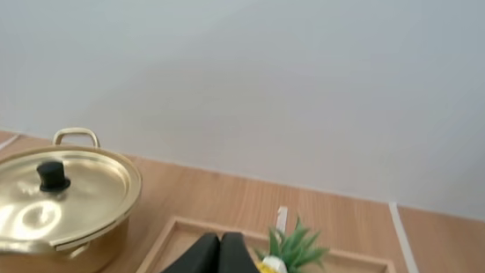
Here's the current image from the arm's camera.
**Question:** In a mirrored, selfie-style preview of this shot, which way from the black knob is the pineapple: right or left?
**Answer:** Left

**Question:** What sign is the black knob's horizontal offset from centre if rightward counts as positive, positive or negative?
**Answer:** Negative

